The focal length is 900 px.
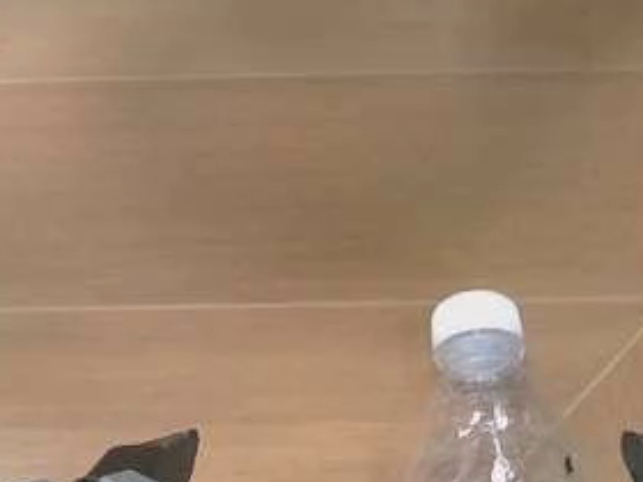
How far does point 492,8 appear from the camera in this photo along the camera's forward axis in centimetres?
48.5

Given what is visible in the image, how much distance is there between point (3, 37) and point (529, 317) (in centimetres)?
31.6

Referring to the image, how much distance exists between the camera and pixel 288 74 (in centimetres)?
46.0

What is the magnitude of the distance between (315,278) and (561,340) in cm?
10.4

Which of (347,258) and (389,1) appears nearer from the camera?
(347,258)

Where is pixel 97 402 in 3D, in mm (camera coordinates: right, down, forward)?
(-85, 62, 349)

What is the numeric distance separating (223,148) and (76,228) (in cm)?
7.8

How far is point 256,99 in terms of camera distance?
45.0 centimetres

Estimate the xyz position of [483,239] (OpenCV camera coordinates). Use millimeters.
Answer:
(71, 0, 388)

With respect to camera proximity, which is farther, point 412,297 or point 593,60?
point 593,60

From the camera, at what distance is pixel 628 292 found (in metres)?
0.367

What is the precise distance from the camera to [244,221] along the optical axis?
15.76 inches

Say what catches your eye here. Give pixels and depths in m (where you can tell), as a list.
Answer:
- clear bottle (492, 430)
- floor (221, 193): 0.412 m

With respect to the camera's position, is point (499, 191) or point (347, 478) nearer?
point (347, 478)

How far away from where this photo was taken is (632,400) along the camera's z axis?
13.27 inches

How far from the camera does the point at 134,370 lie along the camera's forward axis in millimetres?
357

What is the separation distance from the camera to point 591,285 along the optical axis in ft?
1.215

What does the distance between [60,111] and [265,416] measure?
202 millimetres
